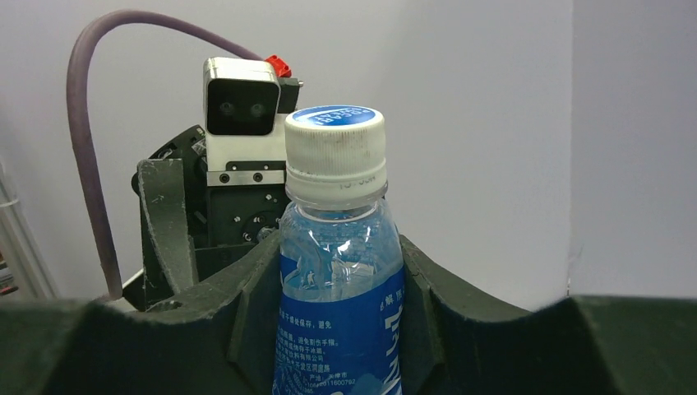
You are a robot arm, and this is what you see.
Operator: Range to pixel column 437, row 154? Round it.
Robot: Looks like 27 inches.
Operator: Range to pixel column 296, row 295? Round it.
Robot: Looks like 4 inches.
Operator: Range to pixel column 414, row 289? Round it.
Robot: Looks like 4 inches.
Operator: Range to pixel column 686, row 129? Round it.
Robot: Looks like 22 inches.
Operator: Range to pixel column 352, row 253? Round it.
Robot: Looks like 4 inches.
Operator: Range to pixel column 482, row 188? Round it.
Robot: Looks like 29 inches.
